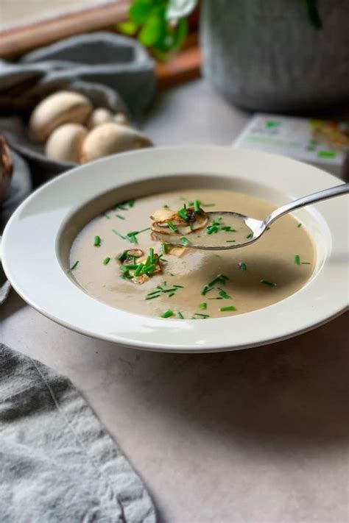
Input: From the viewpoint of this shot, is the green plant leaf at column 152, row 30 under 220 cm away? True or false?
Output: true
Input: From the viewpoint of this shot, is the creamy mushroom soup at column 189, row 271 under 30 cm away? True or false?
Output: false
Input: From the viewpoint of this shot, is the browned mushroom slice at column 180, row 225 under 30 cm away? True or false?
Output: false
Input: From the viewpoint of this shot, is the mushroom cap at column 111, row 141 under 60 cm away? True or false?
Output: false
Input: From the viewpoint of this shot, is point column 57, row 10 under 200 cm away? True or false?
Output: true
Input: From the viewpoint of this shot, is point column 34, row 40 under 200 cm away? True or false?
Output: true
